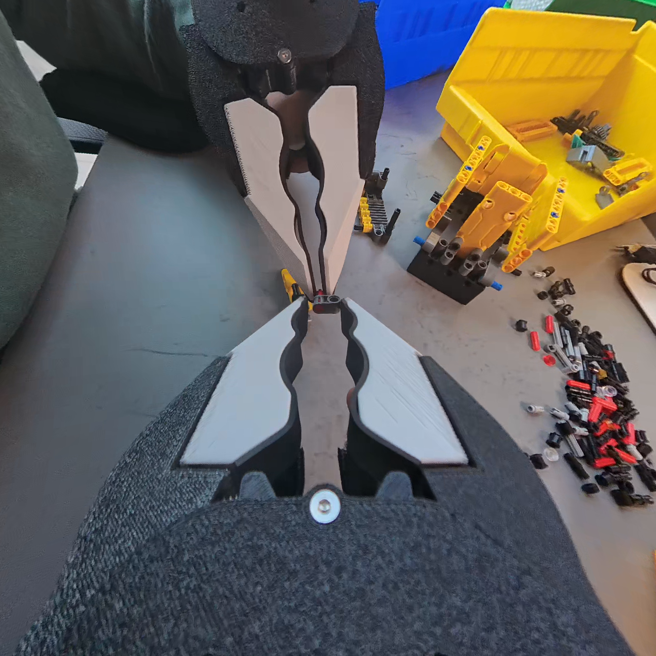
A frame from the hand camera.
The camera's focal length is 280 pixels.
Would the spot at (x=485, y=63) be more than 600 mm from the camera in this shot? Return JSON.
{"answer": false}
Would the spot at (x=211, y=380) be more than 130 mm from the camera in this shot? Return JSON.
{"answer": false}
Would the spot at (x=375, y=463) be more than 56 mm from the camera in this shot? Return JSON.
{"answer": true}
